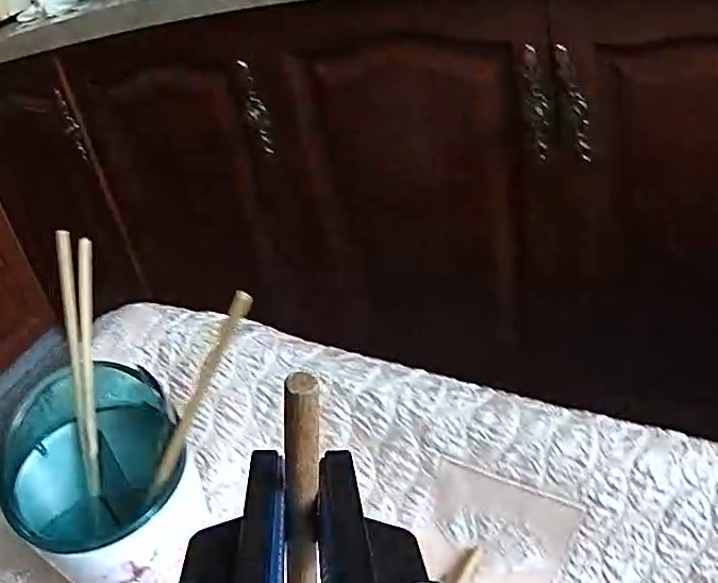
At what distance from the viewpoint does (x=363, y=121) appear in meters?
0.855

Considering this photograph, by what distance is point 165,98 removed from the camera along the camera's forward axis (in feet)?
3.138

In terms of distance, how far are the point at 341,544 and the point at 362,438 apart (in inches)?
14.21

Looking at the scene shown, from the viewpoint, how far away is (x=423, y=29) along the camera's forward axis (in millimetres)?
738

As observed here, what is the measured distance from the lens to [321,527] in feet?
0.334

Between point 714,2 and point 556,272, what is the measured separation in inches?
16.61

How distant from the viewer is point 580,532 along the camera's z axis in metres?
0.360

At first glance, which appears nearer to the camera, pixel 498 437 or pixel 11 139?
pixel 498 437

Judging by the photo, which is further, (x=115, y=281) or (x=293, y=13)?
(x=115, y=281)

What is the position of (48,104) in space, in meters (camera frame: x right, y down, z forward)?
(-0.558, -0.346, 1.064)

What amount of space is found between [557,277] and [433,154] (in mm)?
237

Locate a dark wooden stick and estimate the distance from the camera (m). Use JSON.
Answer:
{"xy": [300, 509], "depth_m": 0.110}

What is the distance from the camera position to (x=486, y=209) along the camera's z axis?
85.8cm

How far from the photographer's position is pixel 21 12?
1257 mm

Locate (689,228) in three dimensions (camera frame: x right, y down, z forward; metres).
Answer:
(0.415, -0.079, 0.743)

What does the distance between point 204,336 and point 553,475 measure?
302mm

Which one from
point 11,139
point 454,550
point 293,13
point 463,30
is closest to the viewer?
point 454,550

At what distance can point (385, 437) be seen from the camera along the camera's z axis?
43.8 centimetres
